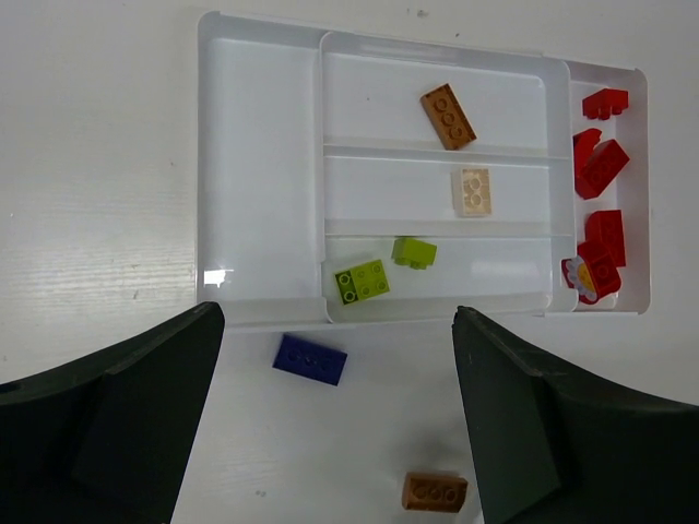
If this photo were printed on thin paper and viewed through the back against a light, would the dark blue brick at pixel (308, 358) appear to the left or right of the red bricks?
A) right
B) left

A) right

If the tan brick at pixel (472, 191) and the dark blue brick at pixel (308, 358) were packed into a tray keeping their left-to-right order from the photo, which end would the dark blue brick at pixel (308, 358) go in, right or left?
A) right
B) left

B) left

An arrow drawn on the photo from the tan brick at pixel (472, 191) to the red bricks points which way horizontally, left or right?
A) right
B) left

A) right

